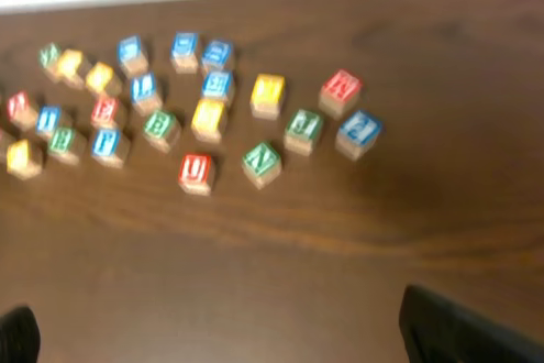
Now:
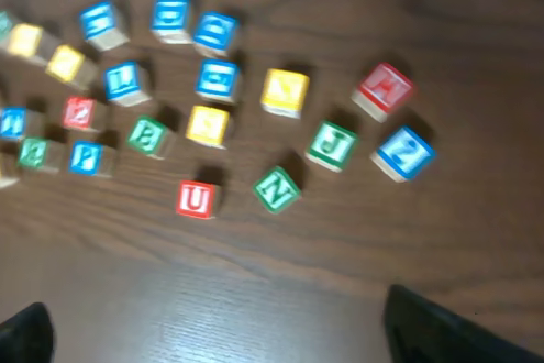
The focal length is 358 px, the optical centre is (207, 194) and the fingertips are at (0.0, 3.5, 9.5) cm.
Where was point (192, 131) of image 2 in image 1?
[196, 121]
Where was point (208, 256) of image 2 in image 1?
[202, 227]
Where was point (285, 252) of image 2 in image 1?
[268, 219]
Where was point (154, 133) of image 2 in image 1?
[165, 119]
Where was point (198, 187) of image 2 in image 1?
[198, 157]
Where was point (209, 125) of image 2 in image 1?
[209, 115]
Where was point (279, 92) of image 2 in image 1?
[264, 91]
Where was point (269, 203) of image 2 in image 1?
[255, 169]
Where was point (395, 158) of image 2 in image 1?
[352, 130]
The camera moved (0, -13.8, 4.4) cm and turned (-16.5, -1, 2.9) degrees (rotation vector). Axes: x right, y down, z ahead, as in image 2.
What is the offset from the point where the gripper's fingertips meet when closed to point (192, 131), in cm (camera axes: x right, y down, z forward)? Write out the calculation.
Same point in image 1: (196, 121)
Lens distortion: small
Without the rotation = (196, 121) rotated by (16.5, 1, -2.9) degrees = (195, 4)
Shift in y = 4 - 131 = -127 px
Pixels from centre = 4 - 194 = -190 px
Depth = (focal length * move down - pixels from centre * move ahead) / shift = (358 * (-13.8) - (-190) * 4.4) / (-127) = (-4940.4 - (-836)) / (-127) = -4104.4 / (-127) = 32.3 cm
Right of the camera = (x - centre x) * depth / focal length = (192 - 207) * 32.3 / 358 = -1.4 cm
Down from the camera = (y - centre y) * depth / focal length = (131 - 194) * 32.3 / 358 = -5.7 cm
From the fingertips = (right, down, depth) - fingertips = (-1.4, -5.7, 32.3) - (0.0, 3.5, 9.5) = (-1.4, -9.2, 22.8) cm
Would the fingertips close on that exact spot? no
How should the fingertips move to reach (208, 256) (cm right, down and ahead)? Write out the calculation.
Same point in image 1: (202, 227)
Lens distortion: small
Without the rotation = (202, 227) rotated by (16.5, 1, -2.9) degrees = (207, 123)
Shift in y = 123 - 256 = -133 px
Pixels from centre = 123 - 194 = -71 px
Depth = (focal length * move down - pixels from centre * move ahead) / shift = (358 * (-13.8) - (-71) * 4.4) / (-133) = (-4940.4 - (-312.4)) / (-133) = -4628 / (-133) = 34.8 cm
Right of the camera = (x - centre x) * depth / focal length = (208 - 207) * 34.8 / 358 = 0.1 cm
Down from the camera = (y - centre y) * depth / focal length = (256 - 194) * 34.8 / 358 = 6.0 cm
From the fingertips = (right, down, depth) - fingertips = (0.1, 6.0, 34.8) - (0.0, 3.5, 9.5) = (0.1, 2.5, 25.3) cm
Would the fingertips close on that exact spot? no
